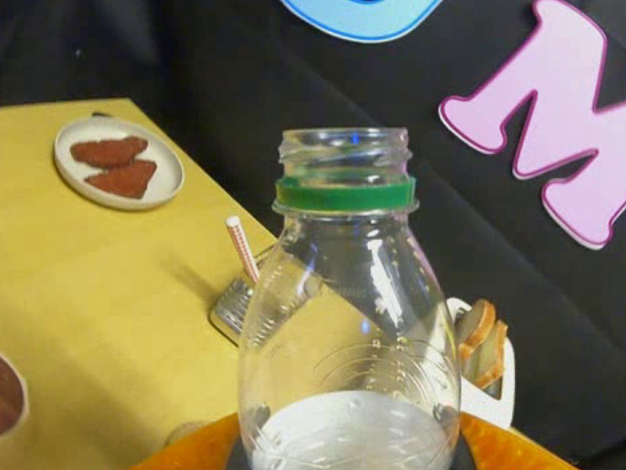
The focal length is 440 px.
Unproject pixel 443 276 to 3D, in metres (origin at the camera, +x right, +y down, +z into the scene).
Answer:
(0.207, 0.076, 0.674)

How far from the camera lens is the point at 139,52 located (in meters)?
0.758

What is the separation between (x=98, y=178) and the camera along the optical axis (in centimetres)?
56.7

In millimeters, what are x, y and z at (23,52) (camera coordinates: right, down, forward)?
(-712, -494, 795)

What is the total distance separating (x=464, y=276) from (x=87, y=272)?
0.542 m

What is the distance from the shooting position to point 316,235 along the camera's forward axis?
94mm

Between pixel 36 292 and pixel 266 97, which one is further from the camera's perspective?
pixel 266 97

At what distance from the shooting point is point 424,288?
9.7cm

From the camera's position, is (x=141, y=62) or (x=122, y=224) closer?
(x=122, y=224)

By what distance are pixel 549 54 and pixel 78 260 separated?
0.701m

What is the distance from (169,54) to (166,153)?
23.5cm

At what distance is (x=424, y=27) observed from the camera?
564 millimetres

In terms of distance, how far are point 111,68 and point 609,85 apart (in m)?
0.920

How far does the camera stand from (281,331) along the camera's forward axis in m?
0.095

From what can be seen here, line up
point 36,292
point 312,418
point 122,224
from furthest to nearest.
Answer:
1. point 122,224
2. point 36,292
3. point 312,418

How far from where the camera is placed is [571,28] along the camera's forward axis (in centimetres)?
49.0

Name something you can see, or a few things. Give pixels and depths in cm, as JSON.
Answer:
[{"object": "bottle", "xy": [348, 382], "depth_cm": 8.9}, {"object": "plate", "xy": [161, 196], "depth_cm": 62.0}]

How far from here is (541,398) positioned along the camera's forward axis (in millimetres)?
684
